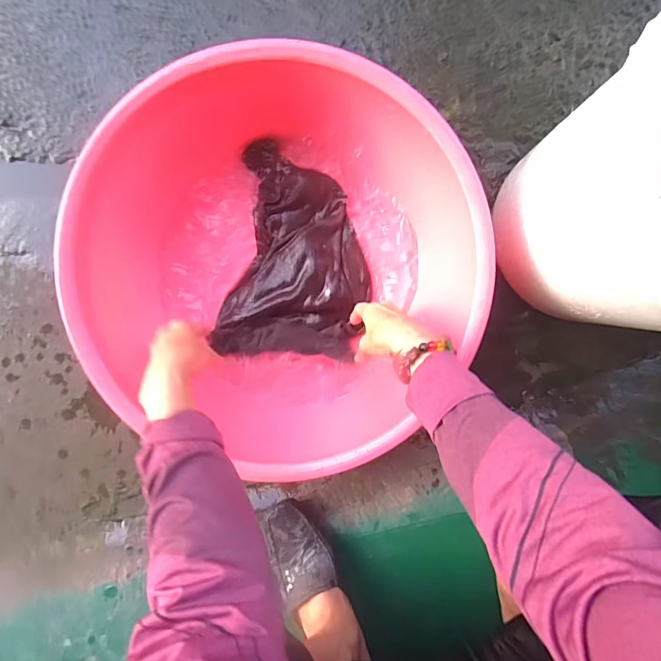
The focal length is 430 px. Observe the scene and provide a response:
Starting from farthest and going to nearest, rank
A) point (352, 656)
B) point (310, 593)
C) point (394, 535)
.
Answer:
point (394, 535), point (310, 593), point (352, 656)

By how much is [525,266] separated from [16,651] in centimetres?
86.2

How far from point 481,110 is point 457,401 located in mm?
472

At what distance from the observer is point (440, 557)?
57.5 centimetres

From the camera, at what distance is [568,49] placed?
613mm

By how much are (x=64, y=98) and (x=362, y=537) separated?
29.49 inches

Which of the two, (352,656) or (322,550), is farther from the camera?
(322,550)

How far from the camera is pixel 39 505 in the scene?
0.631 meters

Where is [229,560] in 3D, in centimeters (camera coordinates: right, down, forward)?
(-7.3, 16.7, 31.0)

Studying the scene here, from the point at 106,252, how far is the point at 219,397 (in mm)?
237

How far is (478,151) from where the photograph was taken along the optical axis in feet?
2.028

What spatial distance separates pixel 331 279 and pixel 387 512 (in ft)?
1.100

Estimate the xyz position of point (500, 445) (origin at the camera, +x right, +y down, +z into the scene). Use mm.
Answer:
(129, 88, 325)

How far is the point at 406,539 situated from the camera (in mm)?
589

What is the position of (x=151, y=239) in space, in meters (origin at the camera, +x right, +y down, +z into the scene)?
(-0.236, -0.120, 0.563)

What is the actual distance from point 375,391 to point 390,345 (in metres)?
0.194

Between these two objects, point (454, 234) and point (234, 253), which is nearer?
point (454, 234)

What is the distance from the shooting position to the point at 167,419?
0.375 m

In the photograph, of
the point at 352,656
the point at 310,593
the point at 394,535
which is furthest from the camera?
the point at 394,535

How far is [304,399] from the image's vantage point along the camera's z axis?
2.010ft

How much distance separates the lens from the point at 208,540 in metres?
0.315

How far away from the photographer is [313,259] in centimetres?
59.3

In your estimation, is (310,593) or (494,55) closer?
(310,593)
